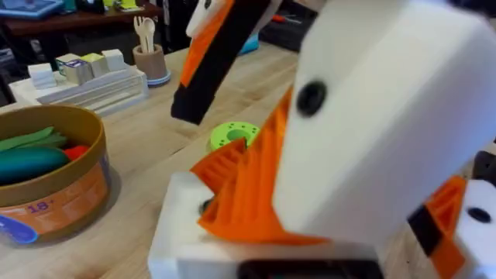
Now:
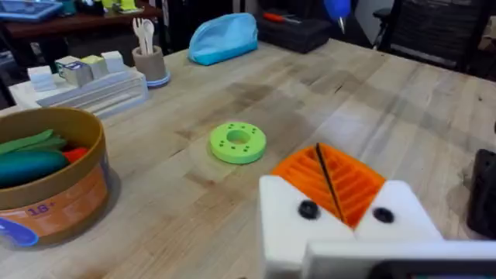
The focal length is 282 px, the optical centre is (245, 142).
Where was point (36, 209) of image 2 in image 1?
[36, 207]
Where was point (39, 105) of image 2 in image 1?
[39, 103]
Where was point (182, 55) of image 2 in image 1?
[183, 54]
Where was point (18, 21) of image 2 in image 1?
[18, 18]
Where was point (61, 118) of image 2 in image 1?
[61, 115]
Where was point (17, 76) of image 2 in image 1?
[17, 73]
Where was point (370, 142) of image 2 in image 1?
hidden
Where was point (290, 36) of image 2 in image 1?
[291, 36]
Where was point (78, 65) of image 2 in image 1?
[79, 63]
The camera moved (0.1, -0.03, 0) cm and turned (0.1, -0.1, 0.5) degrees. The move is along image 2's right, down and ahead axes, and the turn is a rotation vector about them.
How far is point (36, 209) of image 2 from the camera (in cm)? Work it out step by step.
Same point in image 1: (36, 207)
Lens distortion: small
Corrected for the turn = (36, 207) rotated by (-0.1, 0.1, -0.5) degrees = (37, 209)
Disparity in x = 37 - 36 = 1 px, too small to triangulate
Depth ~ 25.9 cm
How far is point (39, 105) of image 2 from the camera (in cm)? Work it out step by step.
Same point in image 1: (39, 103)
Lens distortion: small
Corrected for the turn = (39, 103) rotated by (-0.1, 0.1, -0.5) degrees = (39, 105)
Disparity in x = 39 - 39 = 0 px, too small to triangulate
Depth ~ 42.6 cm
